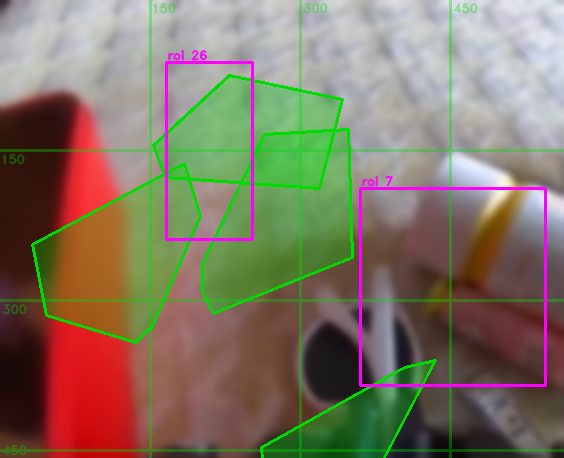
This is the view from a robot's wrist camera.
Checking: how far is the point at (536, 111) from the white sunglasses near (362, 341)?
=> About 18.7 centimetres
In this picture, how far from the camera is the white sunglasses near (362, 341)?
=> About 16.8 centimetres
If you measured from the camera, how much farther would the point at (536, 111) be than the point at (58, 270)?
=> About 13.1 centimetres
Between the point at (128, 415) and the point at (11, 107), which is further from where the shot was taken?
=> The point at (11, 107)
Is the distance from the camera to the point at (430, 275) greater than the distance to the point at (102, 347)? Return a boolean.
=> True
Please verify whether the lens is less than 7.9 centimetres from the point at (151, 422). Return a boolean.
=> False
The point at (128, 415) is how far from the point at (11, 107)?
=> About 12.9 centimetres
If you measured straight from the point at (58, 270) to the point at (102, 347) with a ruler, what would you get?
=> About 3.3 centimetres
